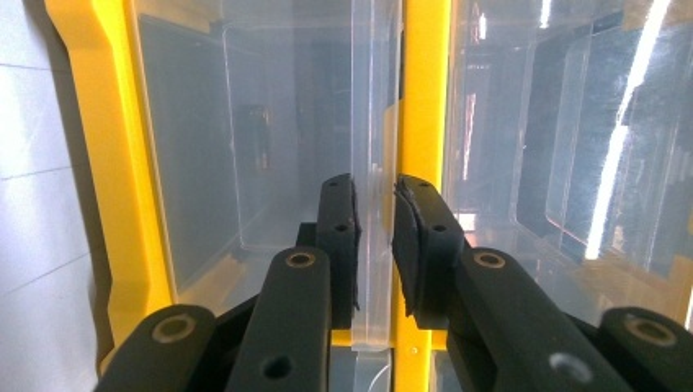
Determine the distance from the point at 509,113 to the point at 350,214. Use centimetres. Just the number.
15.5

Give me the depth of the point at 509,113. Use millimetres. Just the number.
194

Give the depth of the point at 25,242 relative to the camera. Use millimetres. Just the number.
102

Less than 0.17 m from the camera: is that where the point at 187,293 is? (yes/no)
Yes

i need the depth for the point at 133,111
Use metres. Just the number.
0.111

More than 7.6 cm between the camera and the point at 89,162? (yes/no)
Yes

